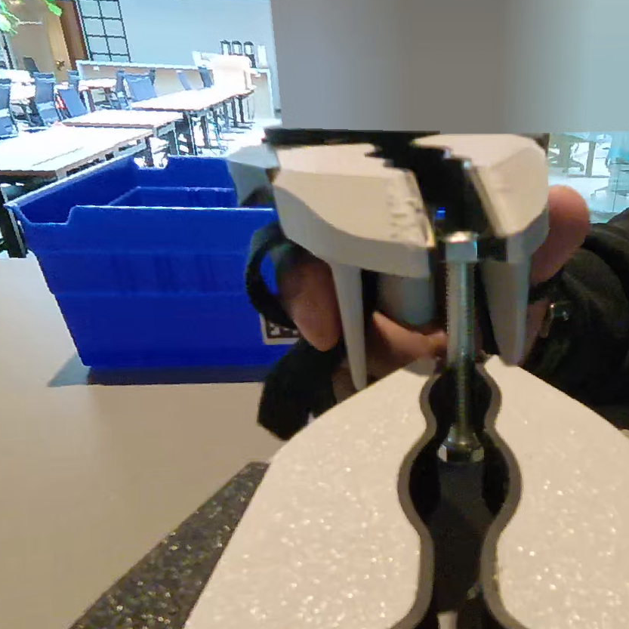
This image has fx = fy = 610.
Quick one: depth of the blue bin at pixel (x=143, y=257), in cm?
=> ~40.1 cm
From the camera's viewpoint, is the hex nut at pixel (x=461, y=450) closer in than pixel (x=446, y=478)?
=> Yes
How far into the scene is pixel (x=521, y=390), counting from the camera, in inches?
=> ~4.3 in
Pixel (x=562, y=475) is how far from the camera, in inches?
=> ~3.4 in
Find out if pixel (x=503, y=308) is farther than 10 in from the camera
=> No
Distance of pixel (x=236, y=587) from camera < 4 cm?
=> No
